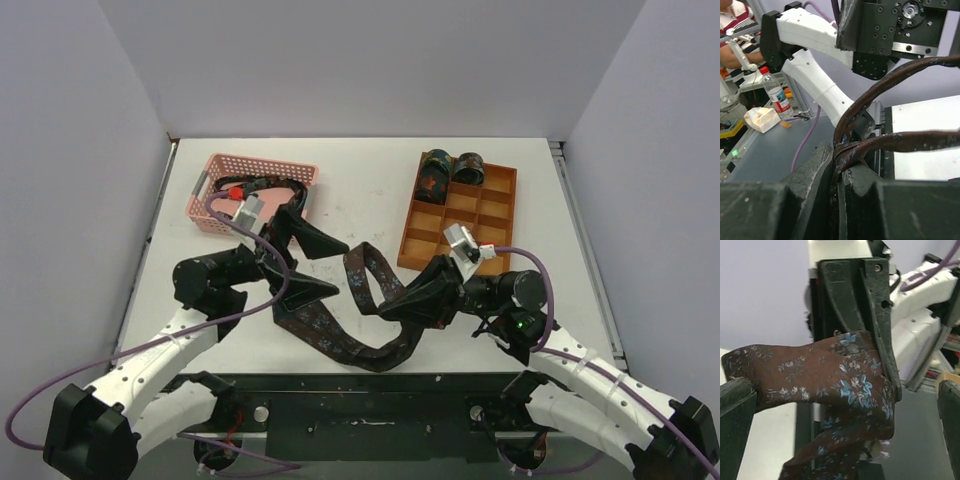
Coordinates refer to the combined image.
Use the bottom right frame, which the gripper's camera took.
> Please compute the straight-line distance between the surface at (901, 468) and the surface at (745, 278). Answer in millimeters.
556 millimeters
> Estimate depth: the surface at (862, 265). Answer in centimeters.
26.4 centimeters
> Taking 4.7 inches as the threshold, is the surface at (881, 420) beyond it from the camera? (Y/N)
Y
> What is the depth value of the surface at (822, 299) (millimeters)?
266 millimeters
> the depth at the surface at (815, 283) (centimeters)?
27.3 centimeters
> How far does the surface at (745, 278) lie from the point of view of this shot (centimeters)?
75.2 centimeters
